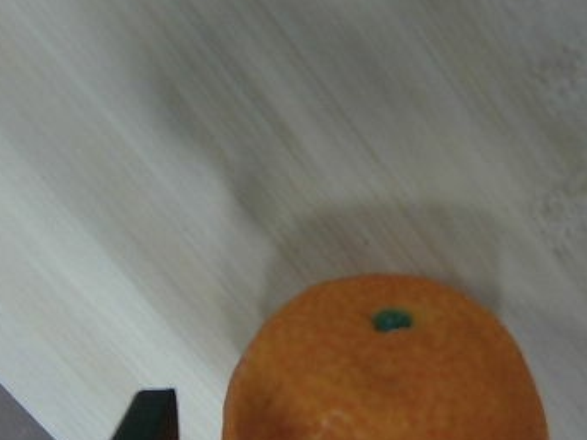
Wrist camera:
how far is the hand from the orange at the finger tips
Roughly is fine. -> 21 mm.
